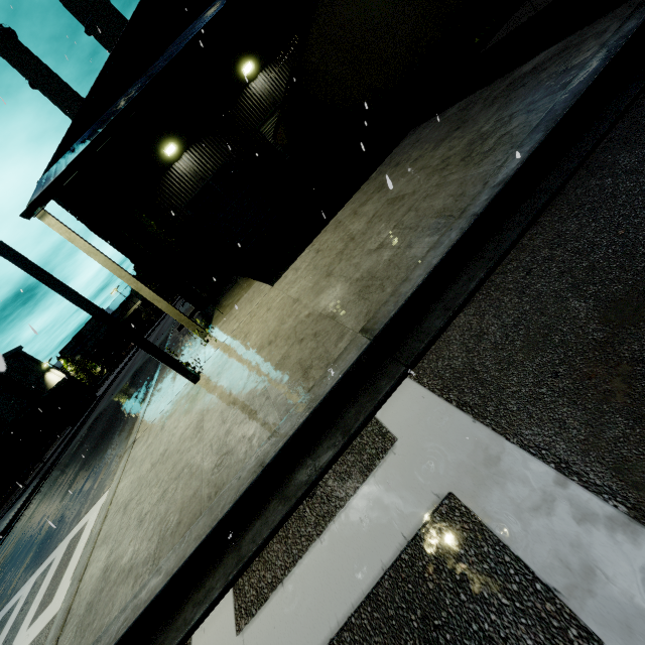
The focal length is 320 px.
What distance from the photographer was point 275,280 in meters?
12.3

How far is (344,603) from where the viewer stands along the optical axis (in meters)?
1.99

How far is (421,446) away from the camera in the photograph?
232cm

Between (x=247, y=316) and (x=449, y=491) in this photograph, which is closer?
(x=449, y=491)

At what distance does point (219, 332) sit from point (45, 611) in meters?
6.19

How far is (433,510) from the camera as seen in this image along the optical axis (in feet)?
6.45

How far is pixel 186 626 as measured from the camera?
8.95 feet

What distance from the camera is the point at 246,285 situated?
36.8 ft

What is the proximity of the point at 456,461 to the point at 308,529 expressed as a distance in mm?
1322

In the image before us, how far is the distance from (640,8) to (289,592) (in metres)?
6.86

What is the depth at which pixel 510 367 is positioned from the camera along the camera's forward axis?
2.23m

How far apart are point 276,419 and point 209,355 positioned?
5187 mm

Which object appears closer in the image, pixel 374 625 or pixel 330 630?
pixel 374 625

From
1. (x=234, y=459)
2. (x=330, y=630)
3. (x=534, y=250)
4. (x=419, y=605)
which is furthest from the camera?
(x=234, y=459)

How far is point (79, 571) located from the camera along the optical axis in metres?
4.72

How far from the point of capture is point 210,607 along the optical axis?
2.71 metres

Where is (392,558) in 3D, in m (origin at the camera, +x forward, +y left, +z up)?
(1.96, -0.42, -1.43)

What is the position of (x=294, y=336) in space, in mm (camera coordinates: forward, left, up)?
(4781, 411, -202)

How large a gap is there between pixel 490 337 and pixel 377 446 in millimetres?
1249

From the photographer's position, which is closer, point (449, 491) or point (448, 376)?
point (449, 491)

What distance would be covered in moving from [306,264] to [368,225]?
1827 mm

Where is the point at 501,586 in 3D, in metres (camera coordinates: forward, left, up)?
(1.52, -0.84, -1.24)

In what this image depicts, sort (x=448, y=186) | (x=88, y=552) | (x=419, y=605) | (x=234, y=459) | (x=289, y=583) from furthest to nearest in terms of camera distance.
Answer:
(x=88, y=552)
(x=448, y=186)
(x=234, y=459)
(x=289, y=583)
(x=419, y=605)
